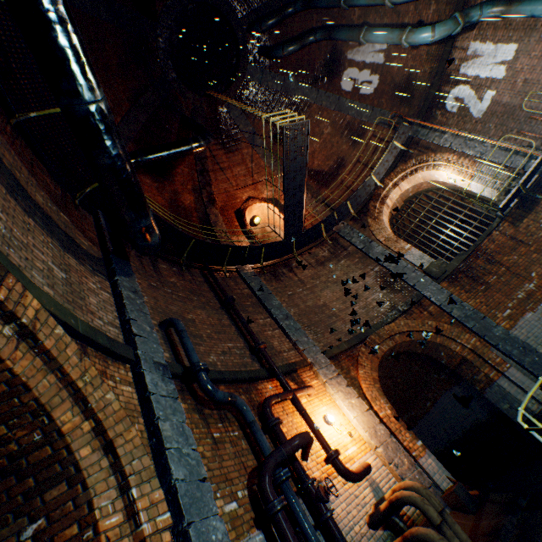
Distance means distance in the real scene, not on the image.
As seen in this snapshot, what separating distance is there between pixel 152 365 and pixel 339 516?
4.39 m

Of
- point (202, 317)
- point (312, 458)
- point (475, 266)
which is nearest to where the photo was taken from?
point (312, 458)

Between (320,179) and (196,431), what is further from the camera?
(320,179)

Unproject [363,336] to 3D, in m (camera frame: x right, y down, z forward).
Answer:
(3.26, 2.30, 9.52)

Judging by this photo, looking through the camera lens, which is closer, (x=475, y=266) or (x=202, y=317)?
(x=202, y=317)

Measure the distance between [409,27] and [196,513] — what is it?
13.8 metres

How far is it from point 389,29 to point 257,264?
32.8ft

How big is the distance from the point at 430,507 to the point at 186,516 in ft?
13.8

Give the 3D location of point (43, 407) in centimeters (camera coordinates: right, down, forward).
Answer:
(-198, 119, 237)

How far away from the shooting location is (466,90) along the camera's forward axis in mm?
10469

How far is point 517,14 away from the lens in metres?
8.30

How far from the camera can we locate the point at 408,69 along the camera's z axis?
11883 millimetres

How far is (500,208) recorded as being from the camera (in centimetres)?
918

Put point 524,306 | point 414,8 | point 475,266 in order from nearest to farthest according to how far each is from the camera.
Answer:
point 524,306 → point 475,266 → point 414,8

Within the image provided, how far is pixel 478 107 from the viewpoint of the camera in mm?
10297

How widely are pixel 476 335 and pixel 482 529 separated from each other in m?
5.67

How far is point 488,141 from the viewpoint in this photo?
979 centimetres

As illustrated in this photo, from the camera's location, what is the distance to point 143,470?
2.76m

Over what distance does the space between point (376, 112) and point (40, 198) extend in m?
14.0

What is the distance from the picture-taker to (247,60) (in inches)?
535

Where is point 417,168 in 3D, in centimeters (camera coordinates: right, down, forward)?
(660, -458, 1217)

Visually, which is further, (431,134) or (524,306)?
(431,134)

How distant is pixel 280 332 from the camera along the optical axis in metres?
9.09
